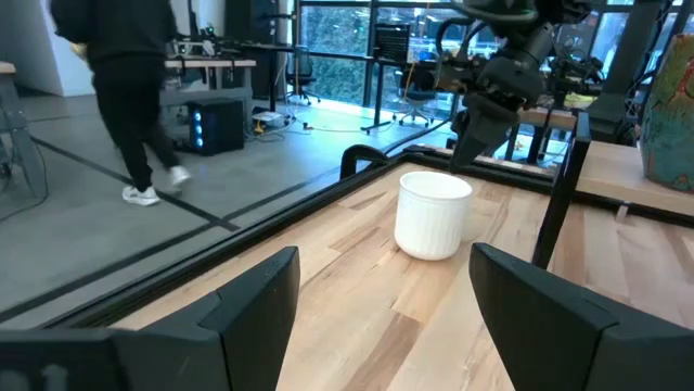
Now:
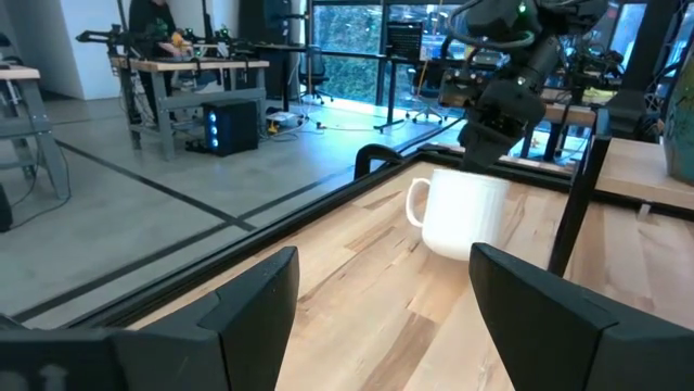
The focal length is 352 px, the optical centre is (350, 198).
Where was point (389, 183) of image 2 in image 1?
[375, 183]
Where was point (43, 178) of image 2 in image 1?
[19, 176]
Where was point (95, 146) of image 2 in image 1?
[75, 144]
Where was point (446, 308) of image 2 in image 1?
[429, 309]
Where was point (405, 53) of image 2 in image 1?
[392, 55]
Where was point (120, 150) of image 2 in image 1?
[101, 148]
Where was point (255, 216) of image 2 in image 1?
[240, 217]
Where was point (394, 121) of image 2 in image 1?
[380, 122]
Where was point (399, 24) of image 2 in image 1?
[387, 26]
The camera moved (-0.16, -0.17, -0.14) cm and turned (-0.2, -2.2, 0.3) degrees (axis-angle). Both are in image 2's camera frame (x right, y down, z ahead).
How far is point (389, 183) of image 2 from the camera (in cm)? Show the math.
Same point in image 1: (375, 183)
Lens distortion: small
With the camera's turn undone = (375, 183) rotated by (0.2, 2.2, -0.3) degrees = (389, 182)
Shift in y = 182 − 183 = -1 px, too small to triangulate
Depth by eye ≈ 67.7 cm
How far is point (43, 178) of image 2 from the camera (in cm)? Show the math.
Same point in image 1: (19, 176)
Lens distortion: small
With the camera's turn undone = (19, 176) rotated by (0.2, 2.2, -0.3) degrees = (43, 177)
Shift in y = 177 − 178 = -1 px, too small to triangulate
Depth by eye ≈ 260.3 cm
